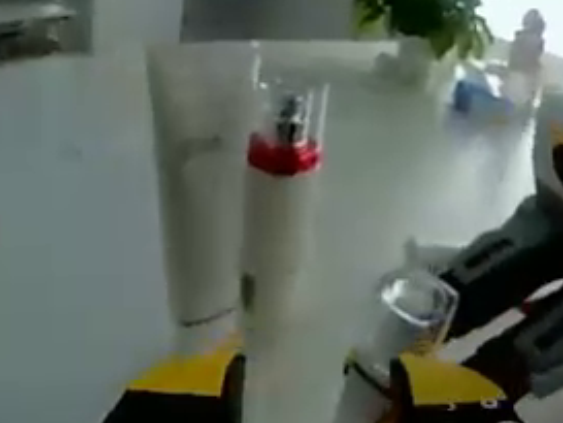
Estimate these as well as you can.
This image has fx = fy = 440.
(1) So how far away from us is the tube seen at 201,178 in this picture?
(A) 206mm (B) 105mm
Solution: A
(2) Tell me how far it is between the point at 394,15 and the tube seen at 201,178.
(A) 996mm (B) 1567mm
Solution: A
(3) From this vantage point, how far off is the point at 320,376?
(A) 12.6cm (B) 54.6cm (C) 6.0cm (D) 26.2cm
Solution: D
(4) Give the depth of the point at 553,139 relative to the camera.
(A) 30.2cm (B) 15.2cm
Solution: B
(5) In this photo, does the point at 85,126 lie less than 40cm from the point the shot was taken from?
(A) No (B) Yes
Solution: A
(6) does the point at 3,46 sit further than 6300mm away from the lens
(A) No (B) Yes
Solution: A
